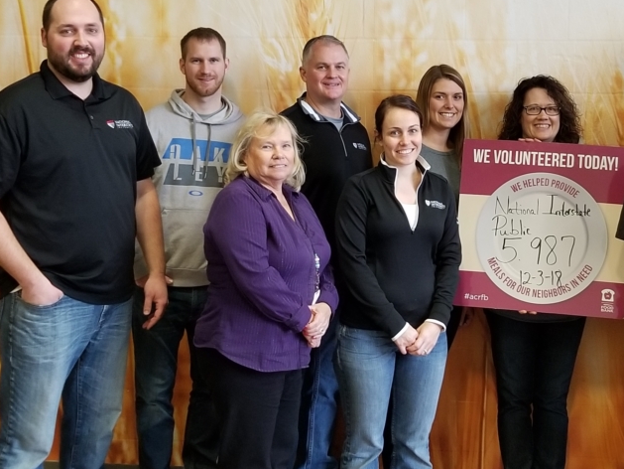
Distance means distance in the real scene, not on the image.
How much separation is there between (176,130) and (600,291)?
65.6 inches

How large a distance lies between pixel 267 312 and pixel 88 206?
0.66m

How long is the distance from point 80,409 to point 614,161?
2.00m

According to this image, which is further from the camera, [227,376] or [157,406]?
[157,406]

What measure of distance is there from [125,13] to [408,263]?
1.69 m

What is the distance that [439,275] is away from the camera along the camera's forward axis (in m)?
3.36

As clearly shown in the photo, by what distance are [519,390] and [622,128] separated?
1091mm

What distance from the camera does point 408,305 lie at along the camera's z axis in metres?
3.28

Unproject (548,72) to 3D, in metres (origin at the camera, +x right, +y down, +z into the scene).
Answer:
(0.93, -0.63, 3.81)

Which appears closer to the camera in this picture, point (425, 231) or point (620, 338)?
point (425, 231)

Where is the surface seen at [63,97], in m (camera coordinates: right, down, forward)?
(-0.76, -0.43, 3.17)

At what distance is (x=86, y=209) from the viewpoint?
321 centimetres

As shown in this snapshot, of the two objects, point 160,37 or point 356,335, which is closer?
point 356,335

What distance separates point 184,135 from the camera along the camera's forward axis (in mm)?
3802

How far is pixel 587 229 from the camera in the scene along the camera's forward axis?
3.46m

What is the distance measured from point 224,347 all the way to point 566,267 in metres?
1.23

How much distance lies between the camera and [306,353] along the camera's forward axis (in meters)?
3.18

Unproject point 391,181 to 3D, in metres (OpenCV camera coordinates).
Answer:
(0.26, -0.17, 3.25)

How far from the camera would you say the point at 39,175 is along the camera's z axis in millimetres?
3140

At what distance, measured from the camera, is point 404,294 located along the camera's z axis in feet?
10.7

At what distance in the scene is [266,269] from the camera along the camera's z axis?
3.03 meters
